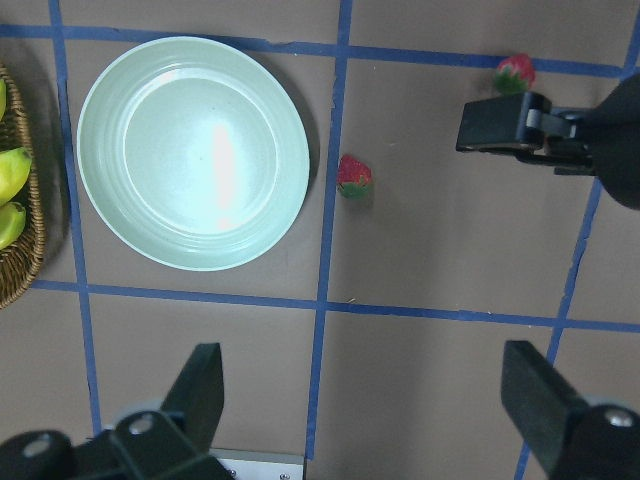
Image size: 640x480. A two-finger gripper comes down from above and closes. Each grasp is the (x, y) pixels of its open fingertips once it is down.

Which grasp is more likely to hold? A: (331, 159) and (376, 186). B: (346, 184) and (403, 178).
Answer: A

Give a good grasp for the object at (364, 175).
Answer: [[325, 180], [382, 172]]

